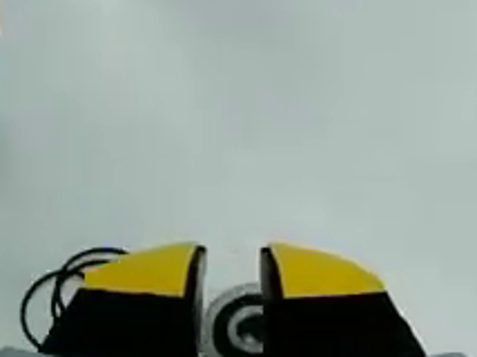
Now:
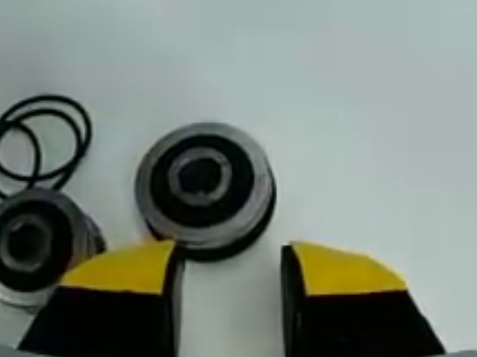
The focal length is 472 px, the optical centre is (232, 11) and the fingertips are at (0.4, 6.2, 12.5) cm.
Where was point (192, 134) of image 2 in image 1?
[247, 292]
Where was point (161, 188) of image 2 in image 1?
[222, 338]
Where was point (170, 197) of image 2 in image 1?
[229, 345]
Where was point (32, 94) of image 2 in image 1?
[83, 244]
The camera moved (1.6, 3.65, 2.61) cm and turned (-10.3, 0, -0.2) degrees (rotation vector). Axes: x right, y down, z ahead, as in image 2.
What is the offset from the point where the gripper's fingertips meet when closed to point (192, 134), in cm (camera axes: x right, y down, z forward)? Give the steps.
Match in image 1: (247, 292)
Lens distortion: too large to triangulate
Depth by eye ≈ 14.6 cm
Right of the camera = (x - centre x) · depth / focal length = (192 - 232) · 14.6 / 472 = -1.2 cm
Down from the camera = (y - centre y) · depth / focal length = (134 - 11) · 14.6 / 472 = 3.8 cm
From the fingertips = (right, down, depth) - fingertips = (-1.2, 3.8, 14.6) - (0.4, 6.2, 12.5) = (-1.6, -2.4, 2.1) cm
Between the fingers? no
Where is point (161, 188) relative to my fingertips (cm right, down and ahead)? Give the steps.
Match in image 1: (222, 338)
Lens distortion: large, but it mostly cancels out here
Corrected for the turn = (222, 338) rotated by (10.3, 0, 0.2) degrees = (222, 225)
Disparity in x = 222 - 161 = 61 px
Pixels from centre = 222 - 232 = -10 px
Depth = (focal length · move right - pixels from centre · move ahead) / disparity = (472 · 1.6 - (-10) · 2.61) / 61 = (755.2 - (-26.1)) / 61 = 781.3 / 61 = 12.8 cm
Right of the camera ≈ -2.0 cm
Down from the camera ≈ 5.1 cm
From the fingertips = (right, down, depth) - fingertips = (-2.0, 5.1, 12.8) - (0.4, 6.2, 12.5) = (-2.4, -1.1, 0.3) cm
Between the fingers? maybe
